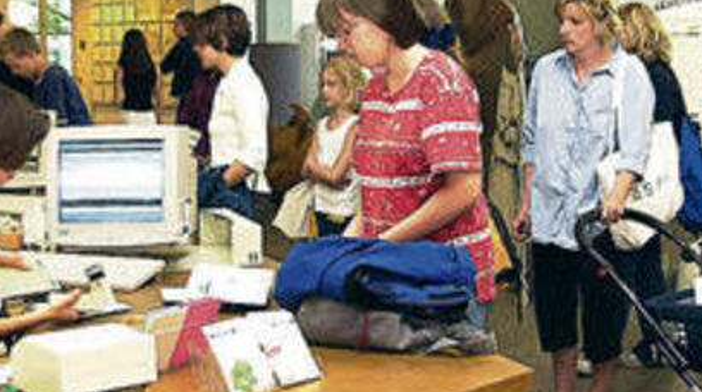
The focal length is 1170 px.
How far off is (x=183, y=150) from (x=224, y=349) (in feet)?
4.02

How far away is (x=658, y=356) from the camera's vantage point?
5.38 meters

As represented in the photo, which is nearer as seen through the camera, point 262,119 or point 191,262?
point 191,262

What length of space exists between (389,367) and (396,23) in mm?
873

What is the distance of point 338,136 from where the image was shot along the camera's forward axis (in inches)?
192

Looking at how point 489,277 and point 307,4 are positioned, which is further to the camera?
point 307,4

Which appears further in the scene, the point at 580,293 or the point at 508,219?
the point at 508,219

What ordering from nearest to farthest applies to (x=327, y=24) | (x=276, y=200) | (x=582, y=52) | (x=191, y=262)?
(x=327, y=24)
(x=191, y=262)
(x=582, y=52)
(x=276, y=200)

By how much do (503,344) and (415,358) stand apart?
3.53 m

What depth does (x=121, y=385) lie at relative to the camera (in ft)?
6.43

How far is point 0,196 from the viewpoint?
3.88 m

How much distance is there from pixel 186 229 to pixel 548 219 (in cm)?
147

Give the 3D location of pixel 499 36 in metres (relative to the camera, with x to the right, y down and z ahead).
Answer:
(0.81, -0.86, 6.35)

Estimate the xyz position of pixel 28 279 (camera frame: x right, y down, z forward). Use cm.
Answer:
(-78, 20, 280)

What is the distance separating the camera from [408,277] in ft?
7.46

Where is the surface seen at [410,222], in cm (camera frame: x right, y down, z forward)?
(14, 6, 276)

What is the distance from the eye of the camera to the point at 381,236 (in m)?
2.84

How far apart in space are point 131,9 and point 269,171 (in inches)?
153

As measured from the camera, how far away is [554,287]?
13.9 feet

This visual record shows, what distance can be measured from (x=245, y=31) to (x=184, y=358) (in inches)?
102

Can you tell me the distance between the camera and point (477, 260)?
9.59ft

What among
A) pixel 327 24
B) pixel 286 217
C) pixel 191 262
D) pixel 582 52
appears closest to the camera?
pixel 327 24

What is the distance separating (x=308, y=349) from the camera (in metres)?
2.23
